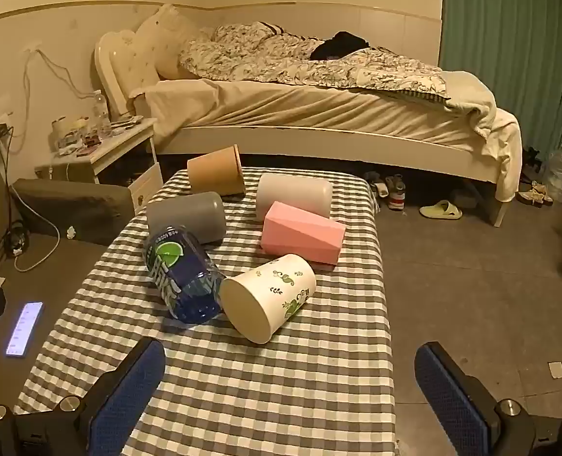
Operator: Who's farther from the camera here, pixel <265, 442> or pixel <295, 342>?
Robot: pixel <295, 342>
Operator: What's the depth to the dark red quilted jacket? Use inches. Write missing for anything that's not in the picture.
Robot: missing
Operator: What is the depth value of the grey cup near <187, 217>? Use inches. Write missing for anything that's not in the picture.
Robot: 14.8 inches
Operator: Pixel <294, 63> is it farther from camera than pixel <376, 96>?
Robot: yep
Operator: Is the pink faceted cup or pixel <275, 69> the nearer one? Write missing for anything that's not in the picture.
Robot: the pink faceted cup
Operator: Say how far the bed near <316, 113> is from pixel <236, 234>. Use inches. Write missing for anything that's not in the picture.
Robot: 38.8 inches
